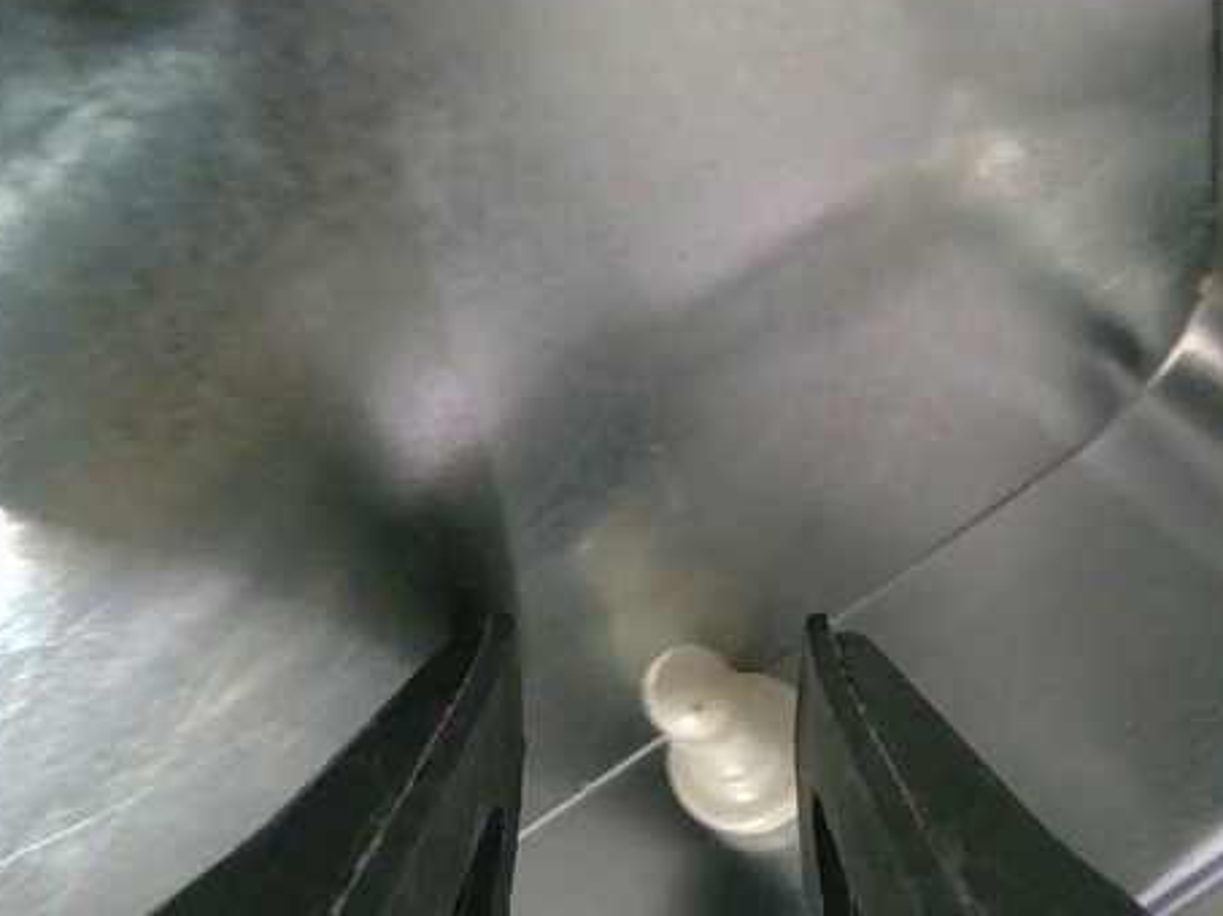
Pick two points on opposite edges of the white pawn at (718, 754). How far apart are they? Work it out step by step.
True span ≈ 1.7 cm
Endpoints: (718, 655), (718, 830)
Span in pixels = 830 − 655 = 175 px
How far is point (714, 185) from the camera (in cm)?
7.8
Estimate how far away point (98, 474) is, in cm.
6.9
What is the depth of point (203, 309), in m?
0.065
